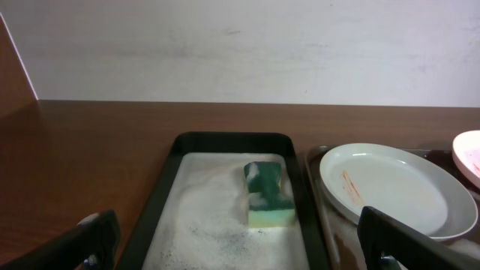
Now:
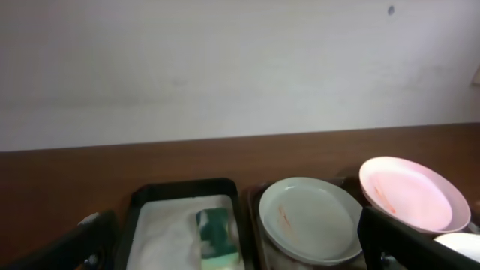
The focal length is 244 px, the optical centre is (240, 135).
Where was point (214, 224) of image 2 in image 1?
[266, 177]
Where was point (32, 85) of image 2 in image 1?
[89, 33]
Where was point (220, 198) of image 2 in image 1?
[271, 156]
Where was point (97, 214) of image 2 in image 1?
[138, 158]
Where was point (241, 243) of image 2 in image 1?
[296, 203]
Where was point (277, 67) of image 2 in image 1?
[347, 21]
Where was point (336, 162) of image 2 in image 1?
[413, 136]
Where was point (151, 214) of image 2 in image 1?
[194, 164]
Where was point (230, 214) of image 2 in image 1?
[283, 172]
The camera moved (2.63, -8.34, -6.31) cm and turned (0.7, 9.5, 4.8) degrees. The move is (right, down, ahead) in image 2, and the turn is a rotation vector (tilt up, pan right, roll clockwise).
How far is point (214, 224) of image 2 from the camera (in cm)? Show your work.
In image 1: (266, 177)
Lens distortion: small
Corrected for the turn = (266, 177) rotated by (-0.7, -9.5, -4.8) degrees = (229, 179)
Shift in y = 179 - 224 = -45 px
Pixels from centre = 179 - 135 = 44 px
Depth = (focal length × move down - pixels from centre × move ahead) / shift = (244 × (-8.34) - 44 × (-6.31)) / (-45) = (-2034.96 - (-277.64)) / (-45) = -1757.32 / (-45) = 39.1 cm
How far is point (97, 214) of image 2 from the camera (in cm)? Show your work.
In image 1: (138, 158)
Lens distortion: small
Corrected for the turn = (138, 158) rotated by (-0.7, -9.5, -4.8) degrees = (89, 174)
Shift in y = 174 - 214 = -40 px
Pixels from centre = 174 - 135 = 39 px
Depth = (focal length × move down - pixels from centre × move ahead) / shift = (244 × (-8.34) - 39 × (-6.31)) / (-40) = (-2034.96 - (-246.09)) / (-40) = -1788.87 / (-40) = 44.7 cm
